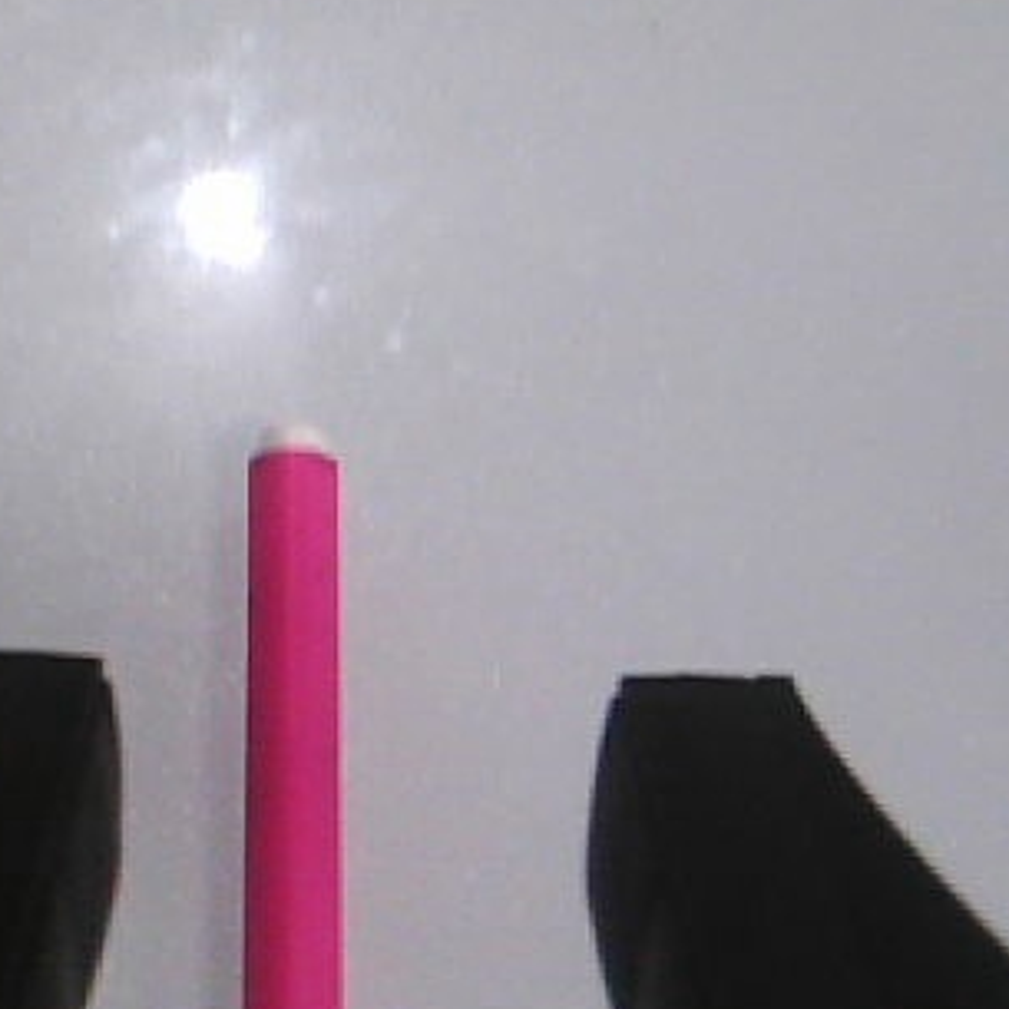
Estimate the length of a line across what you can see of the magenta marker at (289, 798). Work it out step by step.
Physical span ≈ 1.5 cm
Edges: (246, 798), (339, 798)
Span in the image = 339 - 246 = 93 px
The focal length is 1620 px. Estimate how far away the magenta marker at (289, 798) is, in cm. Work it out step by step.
Distance from the camera = focal length · physical span / span in the image = 1620 · 1.5 / 93 = 26.1 cm
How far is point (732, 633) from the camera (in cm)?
28.5
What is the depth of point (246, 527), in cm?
28.8
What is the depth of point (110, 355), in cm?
29.9
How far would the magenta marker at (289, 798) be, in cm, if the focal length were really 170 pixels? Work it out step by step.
Distance from the camera = focal length · physical span / span in the image = 170 · 1.5 / 93 = 2.7 cm
